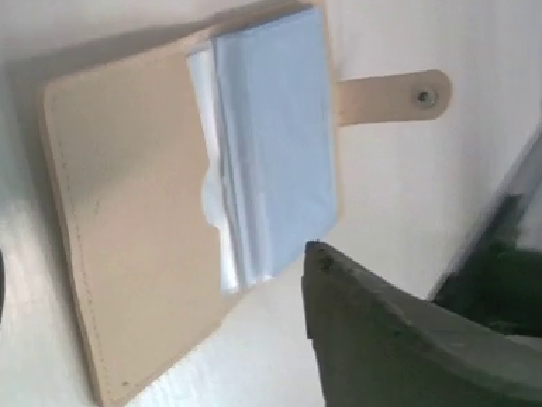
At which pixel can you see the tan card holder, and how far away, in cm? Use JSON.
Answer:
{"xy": [142, 224], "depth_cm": 18.9}

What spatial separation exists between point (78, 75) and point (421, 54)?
269 mm

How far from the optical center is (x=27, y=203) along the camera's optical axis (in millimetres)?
152

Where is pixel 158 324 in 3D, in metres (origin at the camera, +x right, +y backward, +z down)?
(-0.039, -0.202, 0.041)

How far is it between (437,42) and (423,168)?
0.258ft

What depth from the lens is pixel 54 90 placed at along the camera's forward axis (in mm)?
146

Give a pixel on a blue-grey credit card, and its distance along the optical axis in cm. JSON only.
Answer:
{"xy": [278, 148], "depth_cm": 25.1}

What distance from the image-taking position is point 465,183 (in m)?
0.487

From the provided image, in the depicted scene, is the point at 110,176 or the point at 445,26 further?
the point at 445,26

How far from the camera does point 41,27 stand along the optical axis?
0.487 feet

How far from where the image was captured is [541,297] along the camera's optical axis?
0.491m

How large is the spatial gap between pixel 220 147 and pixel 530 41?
1.571 ft

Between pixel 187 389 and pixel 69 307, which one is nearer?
pixel 69 307

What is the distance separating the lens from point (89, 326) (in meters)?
0.175

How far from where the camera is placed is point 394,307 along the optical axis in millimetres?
107

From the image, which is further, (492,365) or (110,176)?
(110,176)

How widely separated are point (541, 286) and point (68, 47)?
0.432 m

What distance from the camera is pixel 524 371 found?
8.0 centimetres

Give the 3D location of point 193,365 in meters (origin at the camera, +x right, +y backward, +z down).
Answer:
(-0.030, -0.225, 0.060)
